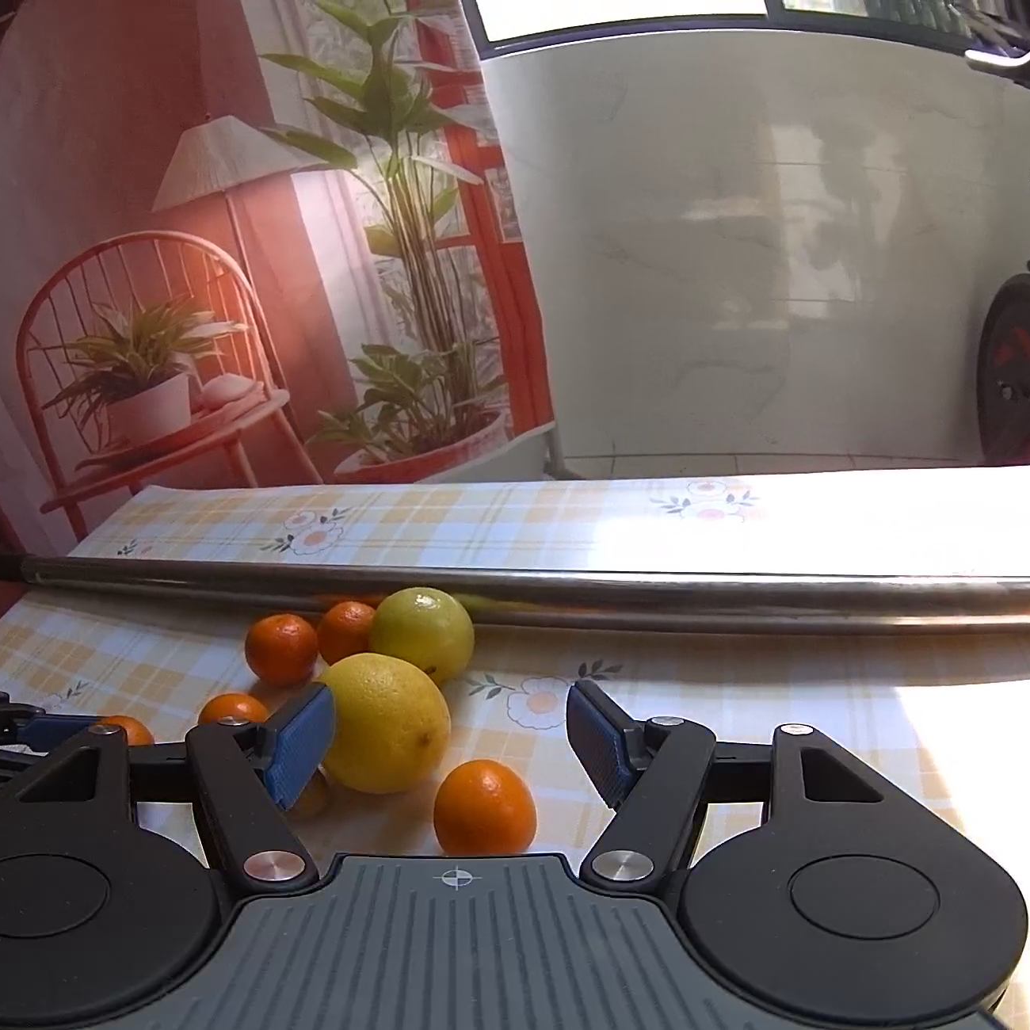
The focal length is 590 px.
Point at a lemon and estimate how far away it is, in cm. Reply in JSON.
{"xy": [391, 738], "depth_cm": 20.1}
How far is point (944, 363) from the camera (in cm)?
92.7
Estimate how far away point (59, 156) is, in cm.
58.0
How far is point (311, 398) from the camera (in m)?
0.952
